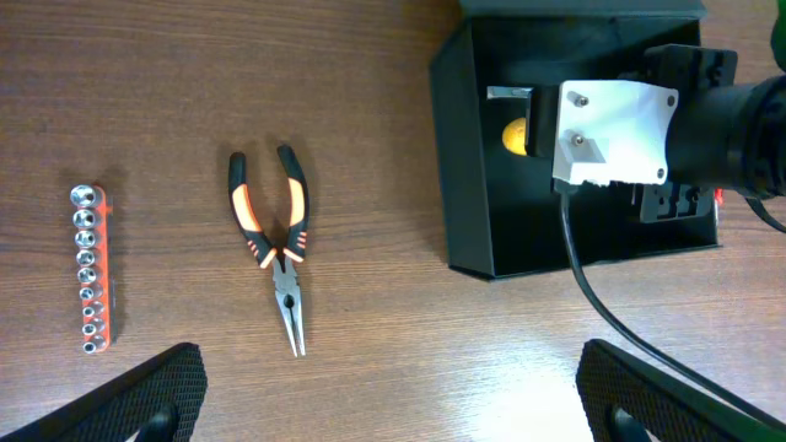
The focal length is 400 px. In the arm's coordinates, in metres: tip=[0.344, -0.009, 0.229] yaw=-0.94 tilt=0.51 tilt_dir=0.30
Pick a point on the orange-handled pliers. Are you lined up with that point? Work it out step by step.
Orange-handled pliers: pixel (285, 275)
Spot straight below the gripper: (339, 270)
Offset right in the picture ≈ -0.042 m
Offset up in the picture ≈ -0.003 m
Picture right, in the arm's axes = (cos(yaw), sin(yaw)) = (cos(-0.94), sin(-0.94)) = (0.590, -0.808)
Picture up, in the arm's axes = (-sin(yaw), cos(yaw)) = (0.808, 0.590)
Move = offset right × picture right + offset up × picture up = -0.042 × (0.590, -0.808) + (-0.003) × (0.808, 0.590) = (-0.027, 0.032) m
New position = tip + move = (0.344, -0.009) + (-0.027, 0.032) = (0.317, 0.023) m
Distance to move = √((-0.027)² + 0.032²) = 0.042 m
Lined up (within 0.02 m)? 0.042 ≥ 0.02, so no
